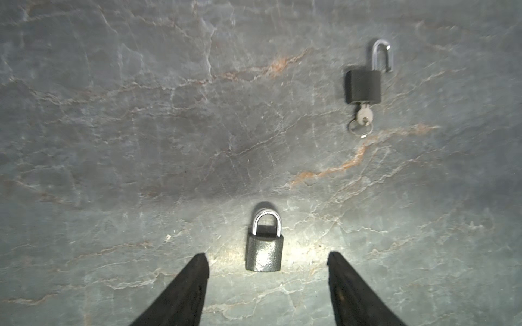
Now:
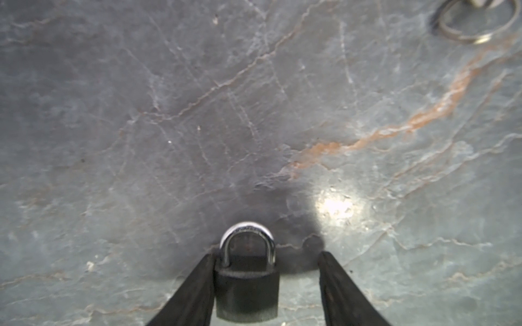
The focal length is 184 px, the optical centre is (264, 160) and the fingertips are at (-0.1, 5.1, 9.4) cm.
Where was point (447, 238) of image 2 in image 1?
[366, 227]
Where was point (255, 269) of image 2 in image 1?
[271, 237]
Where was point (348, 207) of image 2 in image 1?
[317, 206]
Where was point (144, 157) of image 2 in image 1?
[218, 173]
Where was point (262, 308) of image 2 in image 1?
[273, 261]
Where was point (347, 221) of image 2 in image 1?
[317, 214]
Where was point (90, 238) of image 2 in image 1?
[174, 218]
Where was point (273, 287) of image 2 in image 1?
[280, 247]
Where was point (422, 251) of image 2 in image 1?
[355, 234]
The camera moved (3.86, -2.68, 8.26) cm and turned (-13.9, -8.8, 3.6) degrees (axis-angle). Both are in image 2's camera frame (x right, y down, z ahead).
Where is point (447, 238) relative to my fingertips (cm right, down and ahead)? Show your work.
Same point in image 1: (366, 227)
Lens distortion: small
Corrected for the turn = (366, 227) rotated by (13.9, 8.8, -3.6) degrees = (403, 176)
Parallax in y = 176 - 238 = -62 px
Pixels from centre = 176 - 160 = 16 px
Depth = (focal length * move down - pixels from centre * move ahead) / parallax = (184 * (-2.68) - 16 * 8.26) / (-62) = (-493.12 - 132.16) / (-62) = -625.28 / (-62) = 10.1 cm
Right of the camera: about 10.1 cm
Down from the camera: about 4.0 cm
Offset = (right, down, depth) - fingertips = (10.1, 4.0, 10.1) - (-0.1, 5.1, 9.4) = (10.2, -1.1, 0.7) cm
Is that point where the fingertips would close? no
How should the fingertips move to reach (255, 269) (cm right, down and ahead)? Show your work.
Same point in image 1: (271, 237)
Lens distortion: small
Corrected for the turn = (271, 237) rotated by (13.9, 8.8, -3.6) degrees = (302, 188)
Parallax in y = 188 - 269 = -81 px
Pixels from centre = 188 - 160 = 28 px
Depth = (focal length * move down - pixels from centre * move ahead) / parallax = (184 * (-2.68) - 28 * 8.26) / (-81) = (-493.12 - 231.28) / (-81) = -724.4 / (-81) = 8.9 cm
Right of the camera: about -0.5 cm
Down from the camera: about 5.0 cm
Offset = (right, down, depth) - fingertips = (-0.5, 5.0, 8.9) - (-0.1, 5.1, 9.4) = (-0.4, -0.1, -0.5) cm
Is that point where the fingertips would close? yes
